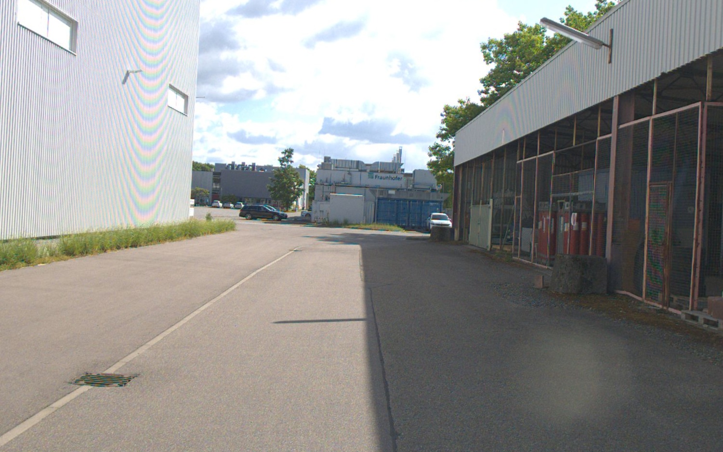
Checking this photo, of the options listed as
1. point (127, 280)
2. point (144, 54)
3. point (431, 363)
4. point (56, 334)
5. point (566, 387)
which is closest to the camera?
point (566, 387)

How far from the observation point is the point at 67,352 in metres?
8.24

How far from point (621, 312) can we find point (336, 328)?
510 cm

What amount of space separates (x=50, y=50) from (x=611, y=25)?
15.6m

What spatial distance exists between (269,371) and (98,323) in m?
3.53

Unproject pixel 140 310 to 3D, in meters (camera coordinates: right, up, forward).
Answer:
(-3.26, -1.18, 11.53)

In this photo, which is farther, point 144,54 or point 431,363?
point 144,54

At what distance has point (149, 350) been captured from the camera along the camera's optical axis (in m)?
8.65

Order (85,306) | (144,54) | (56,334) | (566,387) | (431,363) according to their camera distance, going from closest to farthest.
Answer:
1. (566,387)
2. (431,363)
3. (56,334)
4. (85,306)
5. (144,54)

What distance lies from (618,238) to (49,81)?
1635 centimetres

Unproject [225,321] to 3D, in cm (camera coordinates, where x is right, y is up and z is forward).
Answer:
(-190, -127, 1089)

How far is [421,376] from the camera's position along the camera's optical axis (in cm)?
747

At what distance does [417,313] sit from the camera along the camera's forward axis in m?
12.0

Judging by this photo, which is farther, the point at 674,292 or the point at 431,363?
the point at 674,292

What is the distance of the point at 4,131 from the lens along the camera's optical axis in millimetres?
19838

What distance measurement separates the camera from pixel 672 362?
27.7 feet

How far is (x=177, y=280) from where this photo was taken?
51.8ft

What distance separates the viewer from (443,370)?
765cm

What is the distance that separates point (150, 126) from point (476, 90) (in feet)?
71.0

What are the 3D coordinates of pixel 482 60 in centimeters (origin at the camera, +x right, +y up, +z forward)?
(834, 1083, 5327)

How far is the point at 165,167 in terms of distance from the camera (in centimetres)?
3661

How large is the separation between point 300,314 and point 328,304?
4.73 feet

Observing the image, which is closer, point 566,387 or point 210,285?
point 566,387
